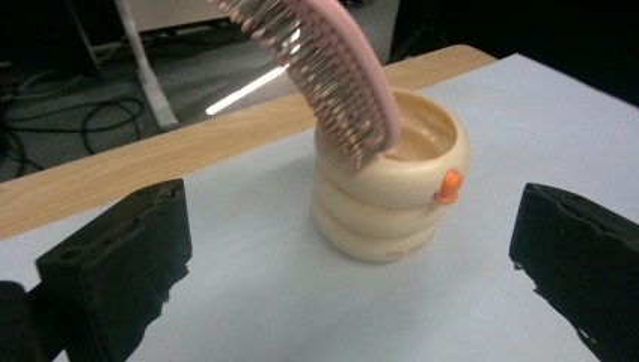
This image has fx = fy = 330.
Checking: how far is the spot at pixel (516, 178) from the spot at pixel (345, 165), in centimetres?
22.6 centimetres
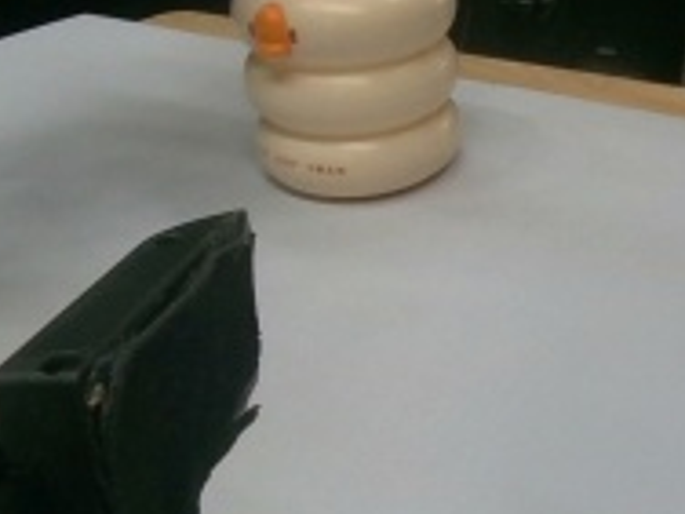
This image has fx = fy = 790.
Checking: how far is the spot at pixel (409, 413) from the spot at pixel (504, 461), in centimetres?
3.6 centimetres
